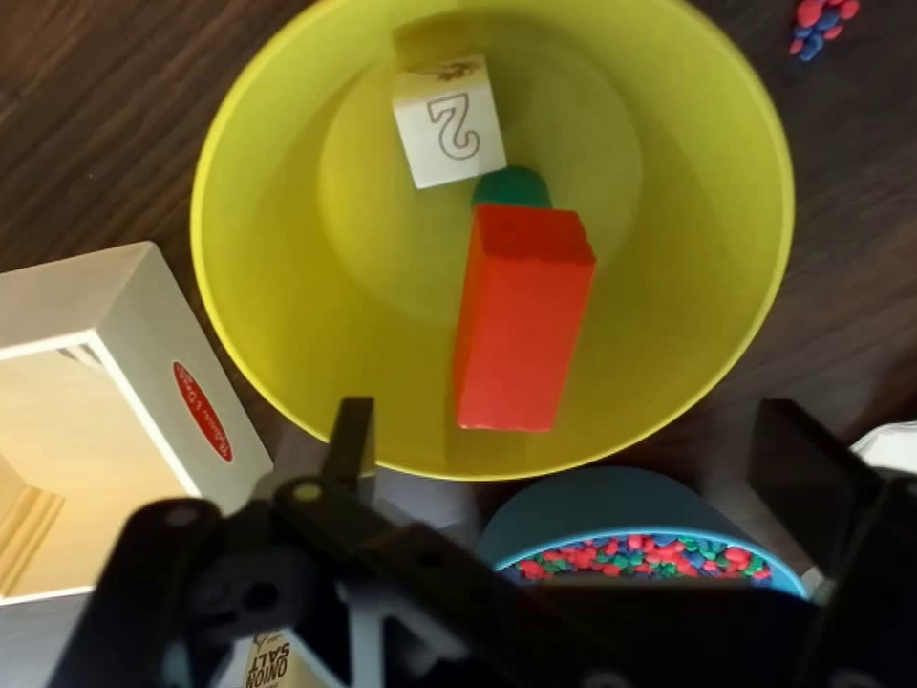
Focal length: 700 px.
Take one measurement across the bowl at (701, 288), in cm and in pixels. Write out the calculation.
Actual size: about 17.2 cm
Edge pixels: (191, 240), (791, 240)
Size in the image = 791 - 191 = 600 px
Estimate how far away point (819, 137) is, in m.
0.252
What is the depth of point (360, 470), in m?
0.127
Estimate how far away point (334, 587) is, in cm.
10.3
